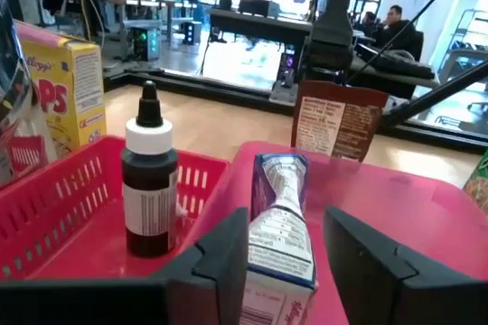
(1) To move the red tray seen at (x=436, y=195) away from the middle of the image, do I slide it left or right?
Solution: right
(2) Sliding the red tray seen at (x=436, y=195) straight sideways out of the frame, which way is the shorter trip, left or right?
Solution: right
